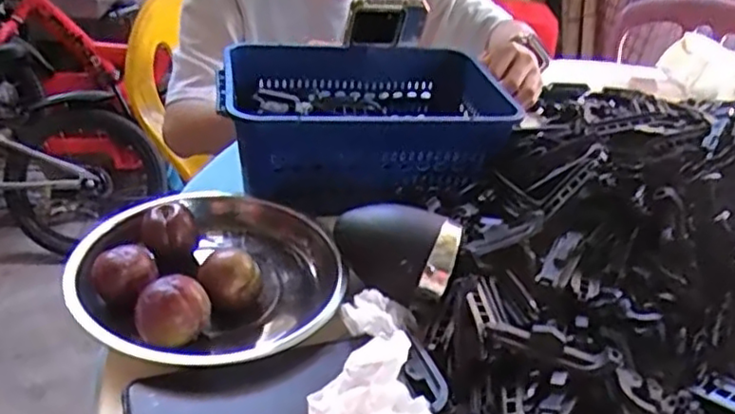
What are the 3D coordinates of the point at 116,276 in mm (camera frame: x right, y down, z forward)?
(-165, 46, 434)

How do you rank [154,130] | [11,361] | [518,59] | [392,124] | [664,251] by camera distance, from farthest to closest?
[11,361]
[154,130]
[518,59]
[392,124]
[664,251]

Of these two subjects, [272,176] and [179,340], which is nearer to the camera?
[179,340]

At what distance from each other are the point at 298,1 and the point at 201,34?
6.56 inches

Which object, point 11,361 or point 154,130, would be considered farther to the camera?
point 11,361

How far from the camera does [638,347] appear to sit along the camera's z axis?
403mm

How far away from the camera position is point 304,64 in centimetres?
67.1

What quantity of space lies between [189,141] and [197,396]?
2.167 feet

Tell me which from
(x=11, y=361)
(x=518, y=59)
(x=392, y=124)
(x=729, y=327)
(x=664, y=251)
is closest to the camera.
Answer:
(x=729, y=327)

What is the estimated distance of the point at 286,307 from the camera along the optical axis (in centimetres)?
47.8

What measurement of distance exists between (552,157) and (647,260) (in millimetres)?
125

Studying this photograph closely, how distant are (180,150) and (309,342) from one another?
0.649 metres

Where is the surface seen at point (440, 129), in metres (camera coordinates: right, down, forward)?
(0.060, -0.064, 0.546)

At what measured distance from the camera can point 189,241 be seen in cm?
49.0

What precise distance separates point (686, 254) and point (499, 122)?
18.0cm

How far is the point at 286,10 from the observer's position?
106.9cm

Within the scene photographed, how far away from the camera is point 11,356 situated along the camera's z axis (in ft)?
4.561

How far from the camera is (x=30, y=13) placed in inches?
68.71

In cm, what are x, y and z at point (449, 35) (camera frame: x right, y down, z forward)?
(13.9, -29.0, 112.0)

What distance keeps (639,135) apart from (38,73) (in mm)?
1637

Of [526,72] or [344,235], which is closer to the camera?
[344,235]

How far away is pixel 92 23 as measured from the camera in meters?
2.244

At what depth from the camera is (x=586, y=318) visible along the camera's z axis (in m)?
0.426
